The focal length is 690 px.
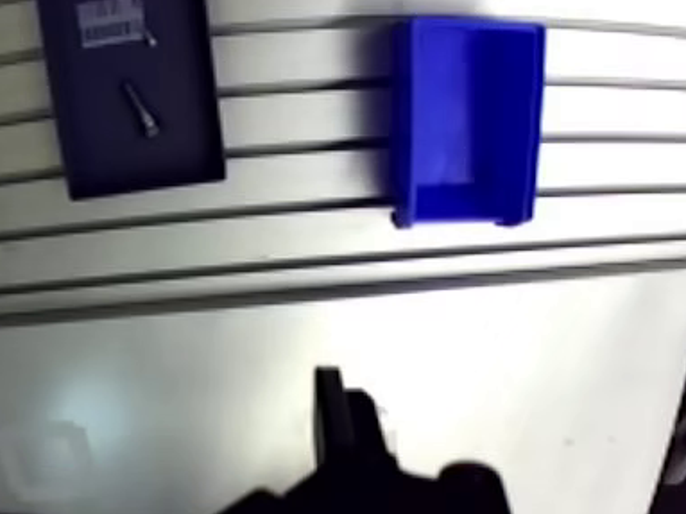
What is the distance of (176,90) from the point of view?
20.13 inches

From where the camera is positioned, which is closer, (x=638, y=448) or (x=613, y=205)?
(x=613, y=205)

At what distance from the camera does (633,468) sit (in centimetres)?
71.8

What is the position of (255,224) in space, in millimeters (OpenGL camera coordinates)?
(-72, 27, -566)

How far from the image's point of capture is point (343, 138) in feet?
1.809

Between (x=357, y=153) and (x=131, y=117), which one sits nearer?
(x=131, y=117)

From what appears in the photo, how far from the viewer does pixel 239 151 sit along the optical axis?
551 millimetres

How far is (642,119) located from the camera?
1.910ft

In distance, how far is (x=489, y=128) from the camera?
21.97 inches

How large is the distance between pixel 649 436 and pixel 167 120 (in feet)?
1.976

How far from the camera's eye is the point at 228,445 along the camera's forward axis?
2.049 ft

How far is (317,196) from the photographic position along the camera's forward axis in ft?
1.855

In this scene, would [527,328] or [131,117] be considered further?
[527,328]

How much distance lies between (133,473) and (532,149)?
0.468m

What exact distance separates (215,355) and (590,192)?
0.371 meters

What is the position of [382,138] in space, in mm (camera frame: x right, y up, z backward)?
(33, 98, -565)

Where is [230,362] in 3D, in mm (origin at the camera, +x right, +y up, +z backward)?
(-99, -93, -595)

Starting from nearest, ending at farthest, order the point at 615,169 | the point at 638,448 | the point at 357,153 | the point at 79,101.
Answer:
the point at 79,101
the point at 357,153
the point at 615,169
the point at 638,448

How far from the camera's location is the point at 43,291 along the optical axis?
56.0cm

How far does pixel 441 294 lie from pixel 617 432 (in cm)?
28.2

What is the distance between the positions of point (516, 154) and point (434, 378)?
0.227m

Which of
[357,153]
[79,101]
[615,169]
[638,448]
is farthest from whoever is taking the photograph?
[638,448]

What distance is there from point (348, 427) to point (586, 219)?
0.529 m
